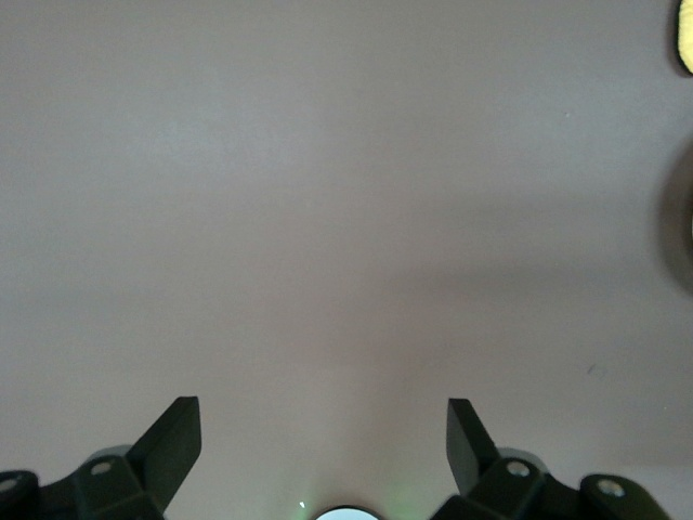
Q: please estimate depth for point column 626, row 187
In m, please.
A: 0.579 metres
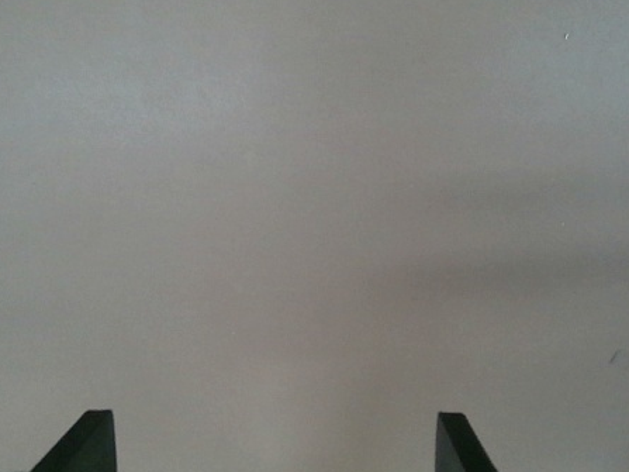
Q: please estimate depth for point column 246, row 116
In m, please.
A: 0.613 metres
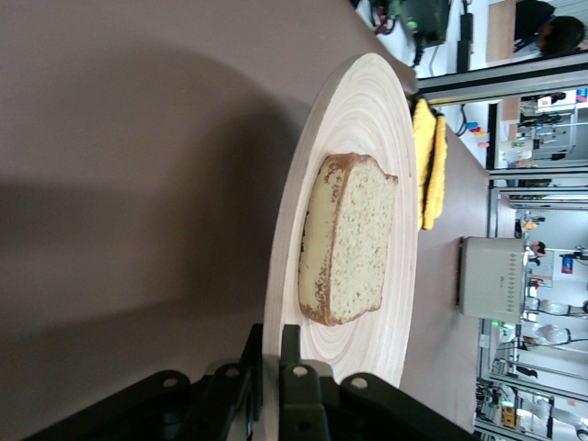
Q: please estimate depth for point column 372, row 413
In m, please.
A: 0.100 metres
